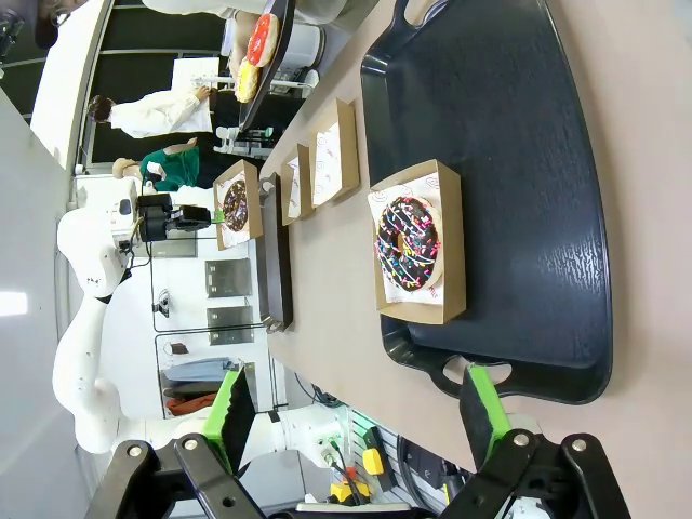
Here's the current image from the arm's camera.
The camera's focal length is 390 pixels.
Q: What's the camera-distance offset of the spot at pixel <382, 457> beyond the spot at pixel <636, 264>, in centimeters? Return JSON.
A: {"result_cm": 60.2}
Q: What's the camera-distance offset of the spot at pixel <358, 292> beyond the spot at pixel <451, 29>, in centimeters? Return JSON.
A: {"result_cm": 22.7}
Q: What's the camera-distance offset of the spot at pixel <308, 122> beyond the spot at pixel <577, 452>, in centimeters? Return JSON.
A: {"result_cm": 65.5}
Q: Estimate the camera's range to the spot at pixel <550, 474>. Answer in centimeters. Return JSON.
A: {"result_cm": 8.2}
